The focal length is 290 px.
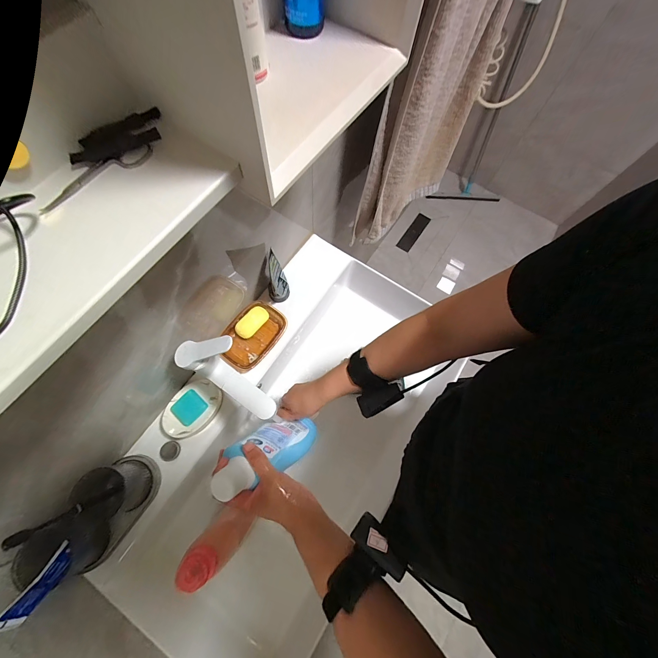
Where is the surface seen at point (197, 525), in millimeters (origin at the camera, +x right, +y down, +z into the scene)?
(-267, 399, 594)

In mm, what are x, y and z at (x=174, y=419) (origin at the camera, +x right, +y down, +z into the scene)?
(-295, 174, 560)

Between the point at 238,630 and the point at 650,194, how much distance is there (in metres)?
0.85

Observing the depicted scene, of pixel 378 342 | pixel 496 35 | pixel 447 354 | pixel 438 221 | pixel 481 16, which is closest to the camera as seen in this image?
pixel 447 354

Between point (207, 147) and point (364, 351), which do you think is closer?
point (207, 147)

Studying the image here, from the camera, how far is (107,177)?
212mm

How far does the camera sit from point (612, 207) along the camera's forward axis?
0.24 m

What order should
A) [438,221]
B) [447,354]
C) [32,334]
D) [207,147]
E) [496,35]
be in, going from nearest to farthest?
1. [32,334]
2. [207,147]
3. [447,354]
4. [496,35]
5. [438,221]

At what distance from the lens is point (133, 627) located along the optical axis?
1.582ft

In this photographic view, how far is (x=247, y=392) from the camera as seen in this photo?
473 mm

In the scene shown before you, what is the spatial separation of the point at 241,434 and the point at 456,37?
2.829 feet

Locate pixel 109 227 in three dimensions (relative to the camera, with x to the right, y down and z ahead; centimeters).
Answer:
(-15.5, -7.2, 20.7)

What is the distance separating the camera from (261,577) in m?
0.63

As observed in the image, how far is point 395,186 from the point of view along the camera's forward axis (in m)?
0.70

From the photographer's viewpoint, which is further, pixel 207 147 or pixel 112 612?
pixel 112 612

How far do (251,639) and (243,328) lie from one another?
591 millimetres

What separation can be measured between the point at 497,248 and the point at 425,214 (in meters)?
0.51

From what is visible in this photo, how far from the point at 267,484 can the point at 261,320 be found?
34.2 cm

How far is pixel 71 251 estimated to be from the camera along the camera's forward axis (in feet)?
0.65

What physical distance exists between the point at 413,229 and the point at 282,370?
4.763 feet

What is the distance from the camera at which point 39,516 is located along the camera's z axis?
46.8 centimetres

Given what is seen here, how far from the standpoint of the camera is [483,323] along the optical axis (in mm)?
363

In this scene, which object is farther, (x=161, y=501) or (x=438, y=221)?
(x=438, y=221)
